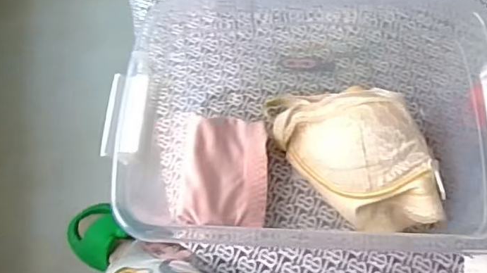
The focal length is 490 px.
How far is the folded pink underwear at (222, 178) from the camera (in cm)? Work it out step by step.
Endpoints: (222, 117), (222, 226)
Physical size: about 12.5 cm
Size in pixels = 226 - 117 = 109 px
Distance from the camera = focal length * physical size / size in pixels = 490 * 12.5 / 109 = 56.2 cm
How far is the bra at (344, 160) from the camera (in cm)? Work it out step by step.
Endpoints: (268, 102), (444, 218)
Physical size: about 23.4 cm
Size in pixels = sqrt((444 - 268)^2 + (218 - 102)^2) = 211 px
Distance from the camera = focal length * physical size / size in pixels = 490 * 23.4 / 211 = 54.3 cm
